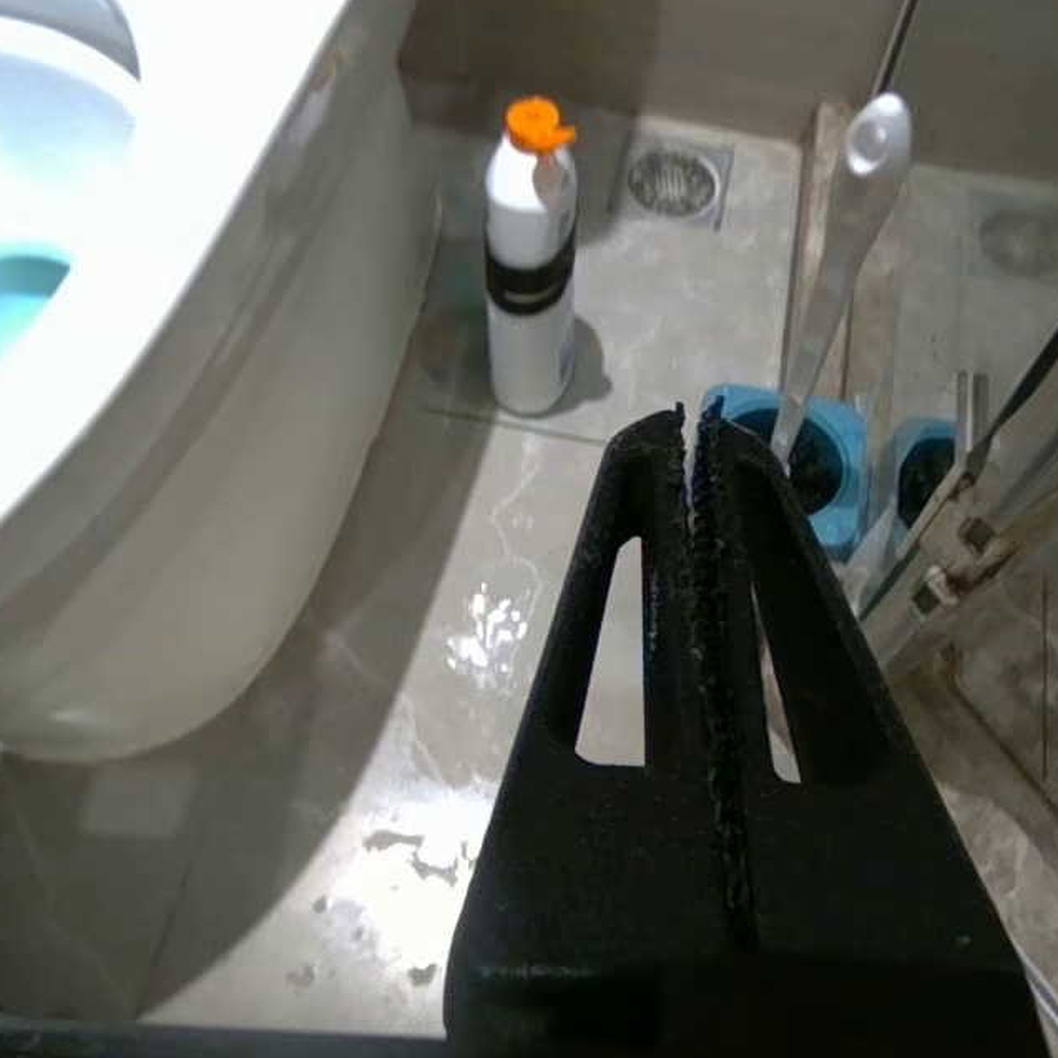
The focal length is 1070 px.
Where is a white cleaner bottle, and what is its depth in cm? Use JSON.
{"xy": [533, 163], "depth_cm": 63.7}
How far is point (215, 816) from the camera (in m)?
0.70
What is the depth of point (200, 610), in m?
0.64
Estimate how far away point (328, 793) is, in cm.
70.5
